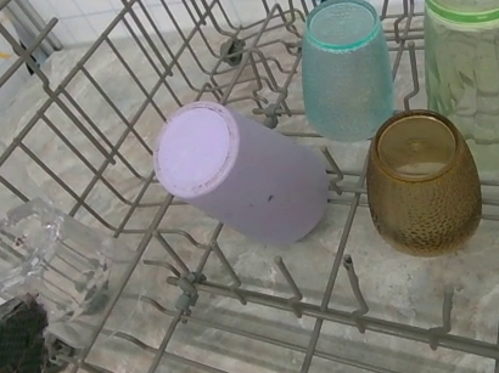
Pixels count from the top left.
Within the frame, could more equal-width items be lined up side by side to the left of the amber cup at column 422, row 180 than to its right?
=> Yes
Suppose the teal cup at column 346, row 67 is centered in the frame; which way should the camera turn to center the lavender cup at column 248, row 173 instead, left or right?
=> Left
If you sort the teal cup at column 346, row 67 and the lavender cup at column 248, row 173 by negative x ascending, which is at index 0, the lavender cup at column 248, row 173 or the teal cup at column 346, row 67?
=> The teal cup
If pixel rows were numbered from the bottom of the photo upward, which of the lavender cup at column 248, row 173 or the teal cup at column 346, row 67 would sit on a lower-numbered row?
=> The lavender cup
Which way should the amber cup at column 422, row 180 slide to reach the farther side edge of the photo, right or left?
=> Left
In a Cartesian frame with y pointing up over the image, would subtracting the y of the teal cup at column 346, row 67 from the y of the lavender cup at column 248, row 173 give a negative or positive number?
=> Negative
